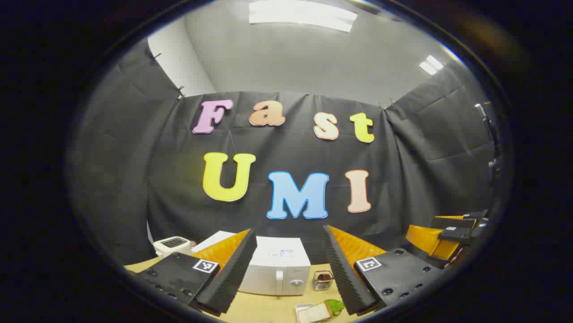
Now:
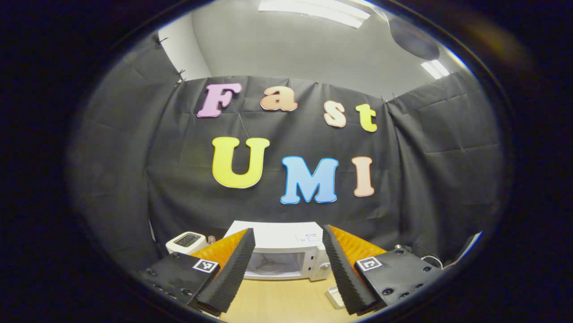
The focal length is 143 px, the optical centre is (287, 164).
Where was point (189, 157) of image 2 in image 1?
[183, 171]
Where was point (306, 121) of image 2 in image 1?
[295, 135]
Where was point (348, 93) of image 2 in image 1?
[341, 103]
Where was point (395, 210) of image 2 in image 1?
[395, 226]
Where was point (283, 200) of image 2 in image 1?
[269, 215]
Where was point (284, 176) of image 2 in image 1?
[270, 191]
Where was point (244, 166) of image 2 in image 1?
[231, 180]
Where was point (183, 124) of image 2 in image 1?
[180, 139]
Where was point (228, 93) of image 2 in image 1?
[220, 110]
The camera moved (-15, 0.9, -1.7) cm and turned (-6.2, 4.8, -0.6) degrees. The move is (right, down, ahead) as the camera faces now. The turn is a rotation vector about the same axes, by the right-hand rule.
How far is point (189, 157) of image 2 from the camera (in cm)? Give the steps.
Same point in image 1: (183, 171)
Lens distortion: too large to triangulate
Depth ≈ 73.1 cm
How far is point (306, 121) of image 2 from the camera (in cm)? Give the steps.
Same point in image 1: (295, 135)
Lens distortion: too large to triangulate
Depth ≈ 91.1 cm
